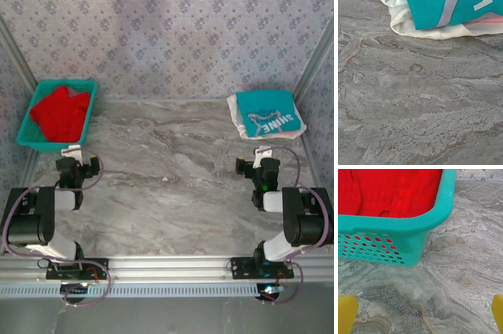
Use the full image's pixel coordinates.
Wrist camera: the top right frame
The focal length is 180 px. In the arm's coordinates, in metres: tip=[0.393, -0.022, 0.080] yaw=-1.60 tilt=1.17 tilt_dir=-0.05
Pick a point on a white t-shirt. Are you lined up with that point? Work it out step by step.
White t-shirt: pixel (404, 21)
Going straight down, the gripper lands at: (418, 163)
Gap right in the picture ≈ -0.017 m
Gap up in the picture ≈ 0.157 m
Picture right, in the arm's axes = (cos(yaw), sin(yaw)) = (cos(-1.60), sin(-1.60)) = (-0.029, -1.000)
Picture up, in the arm's axes = (-sin(yaw), cos(yaw)) = (1.000, -0.029)
Move = gap right · picture right + gap up · picture up = -0.017 · (-0.029, -1.000) + 0.157 · (1.000, -0.029) = (0.157, 0.012) m
Goal = tip + move = (0.393, -0.022) + (0.157, 0.012) = (0.550, -0.010) m
Distance to move = √(0.157² + 0.012²) = 0.157 m
Lined up (within 0.02 m)? 0.157 ≥ 0.02, so no
